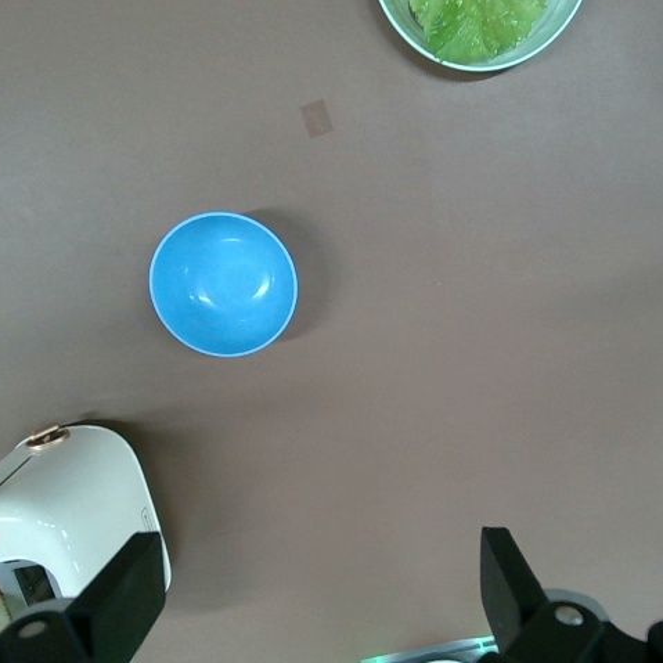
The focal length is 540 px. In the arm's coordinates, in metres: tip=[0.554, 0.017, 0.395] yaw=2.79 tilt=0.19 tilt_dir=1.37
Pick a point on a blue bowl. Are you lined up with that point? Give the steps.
Blue bowl: pixel (223, 283)
Where the gripper would land: (336, 289)
Error right in the picture ≈ -0.111 m
Error up in the picture ≈ 0.013 m
Picture right, in the arm's axes = (cos(yaw), sin(yaw)) = (cos(2.79), sin(2.79)) = (-0.939, 0.344)
Picture up, in the arm's axes = (-sin(yaw), cos(yaw)) = (-0.344, -0.939)
Move = error right * picture right + error up * picture up = -0.111 * (-0.939, 0.344) + 0.013 * (-0.344, -0.939) = (0.100, -0.050) m
New position = tip + move = (0.554, 0.017) + (0.100, -0.050) = (0.654, -0.033) m
Length of the move = sqrt(0.100^2 + (-0.050)^2) = 0.112 m
Lined up (within 0.02 m)? 0.112 >= 0.02, so no
